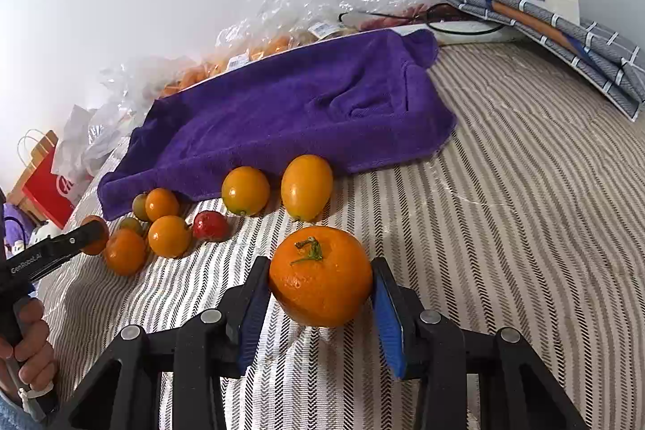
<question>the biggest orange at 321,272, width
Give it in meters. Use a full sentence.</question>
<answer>The biggest orange at 321,272 has a width of 0.040 m.</answer>
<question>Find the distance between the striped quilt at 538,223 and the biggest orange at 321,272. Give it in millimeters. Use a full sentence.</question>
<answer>The direct distance between the striped quilt at 538,223 and the biggest orange at 321,272 works out to 121 mm.</answer>
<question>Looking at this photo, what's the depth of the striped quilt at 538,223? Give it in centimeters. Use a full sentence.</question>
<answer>In this image, the depth of the striped quilt at 538,223 is roughly 11.7 cm.</answer>
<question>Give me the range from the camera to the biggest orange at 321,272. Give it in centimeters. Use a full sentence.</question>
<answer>The depth of the biggest orange at 321,272 is 9.7 cm.</answer>
